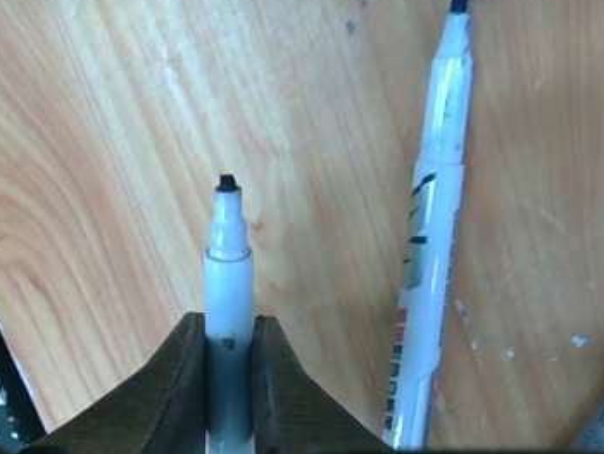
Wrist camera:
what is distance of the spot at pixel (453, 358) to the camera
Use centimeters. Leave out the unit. 15.5
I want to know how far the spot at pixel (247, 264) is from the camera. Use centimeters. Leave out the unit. 12.5
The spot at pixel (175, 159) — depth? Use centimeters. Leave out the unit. 15.8
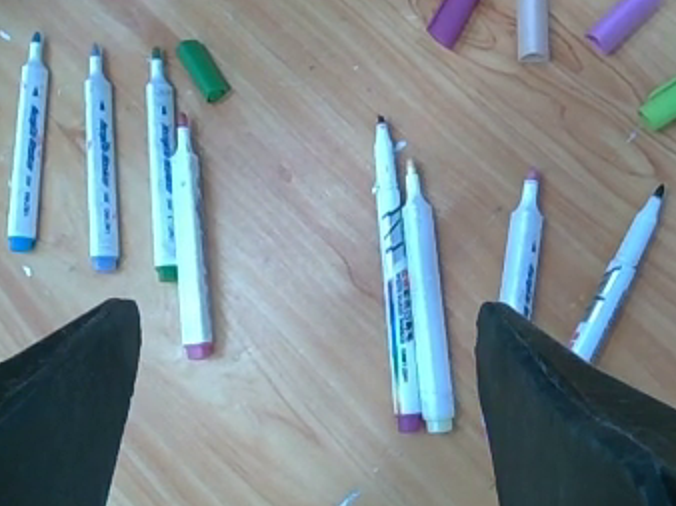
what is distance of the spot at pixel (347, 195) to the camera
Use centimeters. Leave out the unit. 34.2
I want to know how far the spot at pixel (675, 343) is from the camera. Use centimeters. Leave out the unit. 30.0
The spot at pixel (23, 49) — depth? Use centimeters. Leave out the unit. 39.7
